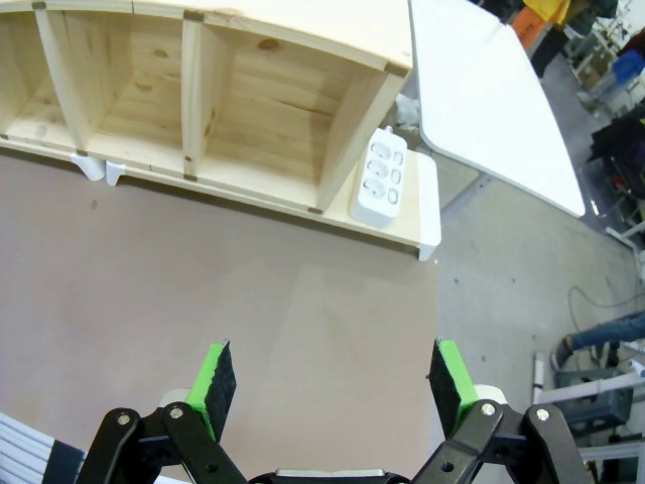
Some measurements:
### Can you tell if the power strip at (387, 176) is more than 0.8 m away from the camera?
No

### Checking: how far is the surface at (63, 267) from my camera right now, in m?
0.446

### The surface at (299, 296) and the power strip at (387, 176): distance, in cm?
23.3

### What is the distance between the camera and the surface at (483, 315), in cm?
174.9

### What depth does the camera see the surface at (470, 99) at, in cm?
94.9

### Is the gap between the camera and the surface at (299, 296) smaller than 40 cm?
No

